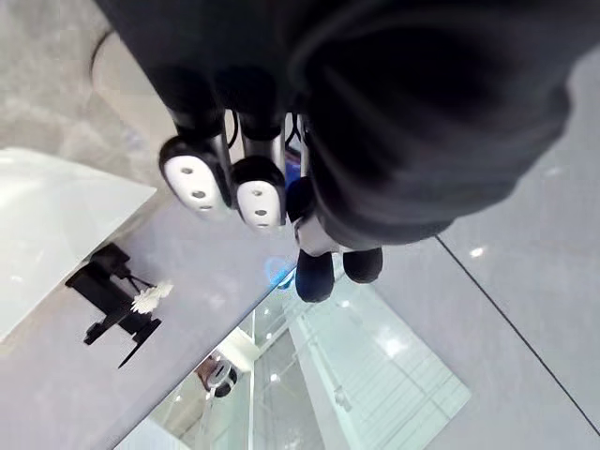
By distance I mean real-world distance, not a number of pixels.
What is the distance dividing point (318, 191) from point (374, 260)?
0.06m

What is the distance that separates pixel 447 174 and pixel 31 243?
58.5 centimetres

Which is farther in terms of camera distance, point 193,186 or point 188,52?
point 193,186

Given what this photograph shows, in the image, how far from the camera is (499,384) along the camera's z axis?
2.439ft

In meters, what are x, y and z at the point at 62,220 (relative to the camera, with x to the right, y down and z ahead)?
(-0.382, -0.020, 0.435)

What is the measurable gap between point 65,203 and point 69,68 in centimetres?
31.8

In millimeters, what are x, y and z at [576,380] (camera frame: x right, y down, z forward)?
(704, 386, 731)

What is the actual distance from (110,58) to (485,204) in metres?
0.28

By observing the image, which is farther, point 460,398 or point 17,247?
point 460,398

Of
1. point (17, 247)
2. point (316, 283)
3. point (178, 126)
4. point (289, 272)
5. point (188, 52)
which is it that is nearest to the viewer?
point (188, 52)

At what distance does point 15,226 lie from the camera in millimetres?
410

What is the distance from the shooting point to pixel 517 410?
0.74 metres

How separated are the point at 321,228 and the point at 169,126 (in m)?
0.39

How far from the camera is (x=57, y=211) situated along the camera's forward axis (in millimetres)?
427

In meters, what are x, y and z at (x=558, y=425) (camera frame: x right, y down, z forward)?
(0.668, 0.514, 0.740)

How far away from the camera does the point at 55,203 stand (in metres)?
0.42

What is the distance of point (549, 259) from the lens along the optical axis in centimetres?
75.0

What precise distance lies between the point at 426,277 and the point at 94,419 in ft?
2.78

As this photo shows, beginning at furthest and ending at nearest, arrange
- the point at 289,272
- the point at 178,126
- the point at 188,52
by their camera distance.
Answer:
the point at 289,272, the point at 178,126, the point at 188,52

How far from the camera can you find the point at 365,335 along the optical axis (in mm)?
750

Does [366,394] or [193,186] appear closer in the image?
[193,186]

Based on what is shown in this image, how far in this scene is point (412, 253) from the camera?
74.3 centimetres

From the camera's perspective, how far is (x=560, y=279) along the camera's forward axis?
2.458 ft
